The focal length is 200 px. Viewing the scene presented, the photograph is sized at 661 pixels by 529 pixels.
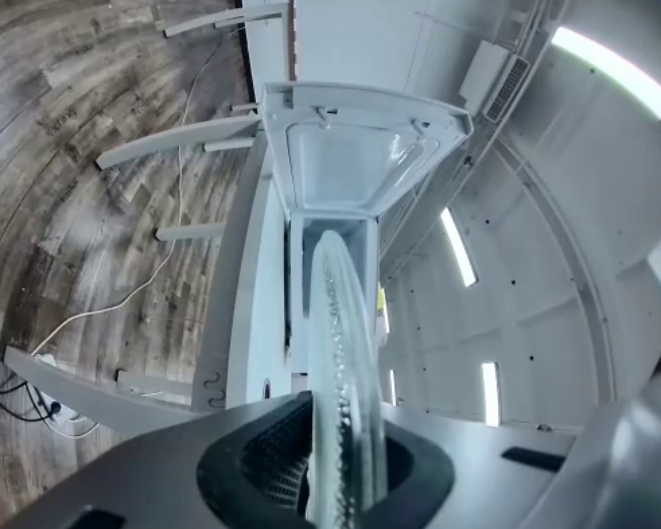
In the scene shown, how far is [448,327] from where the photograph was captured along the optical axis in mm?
3418

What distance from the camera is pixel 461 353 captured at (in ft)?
9.856

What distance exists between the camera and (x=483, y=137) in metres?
2.271

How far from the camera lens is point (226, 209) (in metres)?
1.783

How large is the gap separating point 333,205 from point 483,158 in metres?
3.623

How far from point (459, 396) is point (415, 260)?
305.6 centimetres

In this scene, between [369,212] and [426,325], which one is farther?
[426,325]

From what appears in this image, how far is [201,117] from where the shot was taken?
1190 mm

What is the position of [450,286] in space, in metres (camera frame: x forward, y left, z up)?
(3.525, -2.255, -0.362)

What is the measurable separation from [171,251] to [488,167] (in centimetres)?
399.2

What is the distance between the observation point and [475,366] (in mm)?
2636

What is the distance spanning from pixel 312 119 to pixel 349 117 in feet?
0.127

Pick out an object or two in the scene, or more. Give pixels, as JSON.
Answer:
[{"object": "plate", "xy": [331, 388]}]

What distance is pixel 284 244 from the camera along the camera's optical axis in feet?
1.792

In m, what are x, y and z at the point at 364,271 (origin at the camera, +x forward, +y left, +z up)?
(0.558, -0.093, -0.018)

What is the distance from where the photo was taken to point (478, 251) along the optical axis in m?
2.924

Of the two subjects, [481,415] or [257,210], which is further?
[481,415]

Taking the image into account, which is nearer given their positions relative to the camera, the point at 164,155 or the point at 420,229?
the point at 164,155
